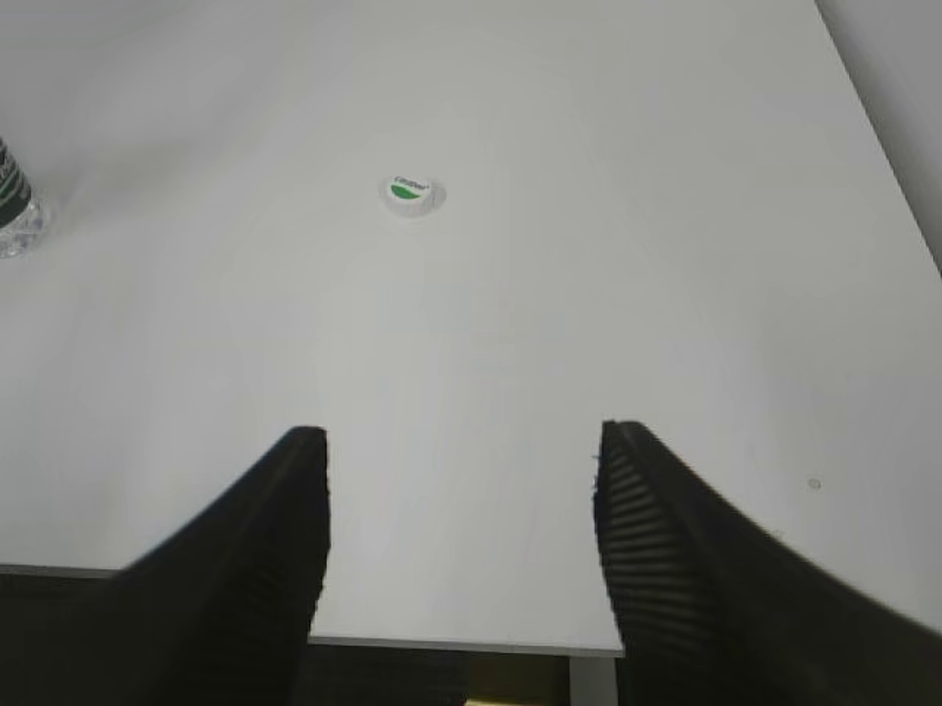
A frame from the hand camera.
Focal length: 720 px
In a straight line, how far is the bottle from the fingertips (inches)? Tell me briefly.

roughly 16.7 inches

